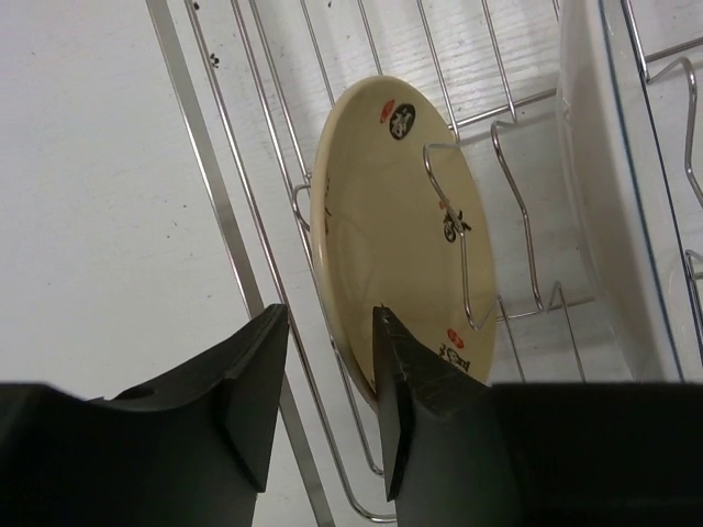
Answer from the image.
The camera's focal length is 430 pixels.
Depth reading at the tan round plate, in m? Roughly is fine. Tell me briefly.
0.18 metres, roughly.

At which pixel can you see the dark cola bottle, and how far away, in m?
I can't see the dark cola bottle here.

